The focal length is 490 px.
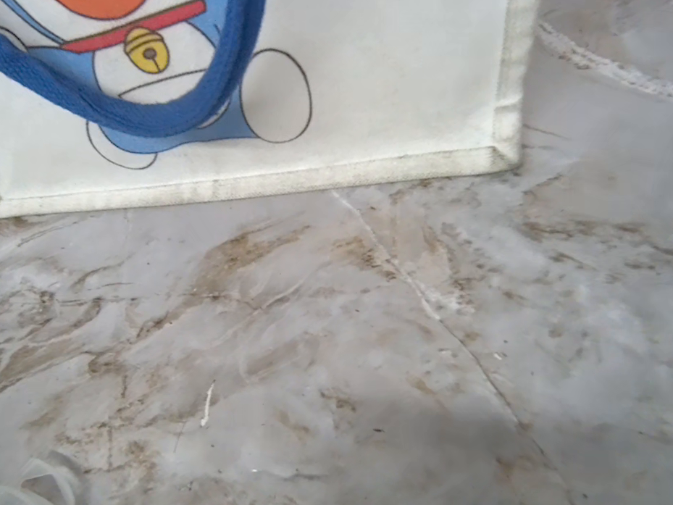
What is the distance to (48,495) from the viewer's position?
0.184m

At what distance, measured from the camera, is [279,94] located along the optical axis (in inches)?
8.78

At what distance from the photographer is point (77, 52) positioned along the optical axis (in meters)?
0.208

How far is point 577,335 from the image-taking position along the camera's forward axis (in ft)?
0.631

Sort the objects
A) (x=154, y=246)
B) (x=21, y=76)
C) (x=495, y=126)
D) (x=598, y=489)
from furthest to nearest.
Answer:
(x=154, y=246) > (x=495, y=126) > (x=21, y=76) > (x=598, y=489)

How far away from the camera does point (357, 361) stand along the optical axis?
0.663 ft

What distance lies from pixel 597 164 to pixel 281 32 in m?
0.146

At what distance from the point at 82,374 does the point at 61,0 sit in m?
0.154

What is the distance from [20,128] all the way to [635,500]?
0.314 m

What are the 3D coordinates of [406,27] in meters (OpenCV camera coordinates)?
(0.025, -0.079, 0.202)

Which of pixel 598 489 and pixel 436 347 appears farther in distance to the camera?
pixel 436 347

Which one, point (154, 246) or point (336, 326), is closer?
point (336, 326)

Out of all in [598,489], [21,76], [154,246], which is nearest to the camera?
[598,489]

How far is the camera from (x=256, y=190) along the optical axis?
0.265 meters

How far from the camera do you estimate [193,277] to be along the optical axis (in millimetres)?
243

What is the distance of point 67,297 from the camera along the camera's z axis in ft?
0.826

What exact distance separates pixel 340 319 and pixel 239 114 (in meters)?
0.101

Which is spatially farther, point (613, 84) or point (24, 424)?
point (613, 84)

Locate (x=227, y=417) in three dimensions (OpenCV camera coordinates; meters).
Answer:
(-0.047, 0.066, 0.198)

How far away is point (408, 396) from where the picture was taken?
19.0 centimetres

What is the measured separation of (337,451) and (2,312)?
20.9cm

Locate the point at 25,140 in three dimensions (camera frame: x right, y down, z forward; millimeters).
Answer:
(-175, -58, 260)

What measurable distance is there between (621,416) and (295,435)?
0.373 feet
